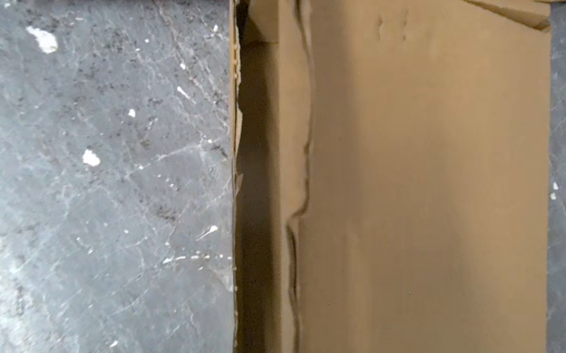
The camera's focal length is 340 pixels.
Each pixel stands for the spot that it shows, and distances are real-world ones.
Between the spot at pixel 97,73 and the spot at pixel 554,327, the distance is 0.346 m.
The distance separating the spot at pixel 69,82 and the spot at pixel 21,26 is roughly 0.028 m.
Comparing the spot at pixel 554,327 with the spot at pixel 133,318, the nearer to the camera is the spot at pixel 133,318.
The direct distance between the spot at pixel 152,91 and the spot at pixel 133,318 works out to 0.105 m.
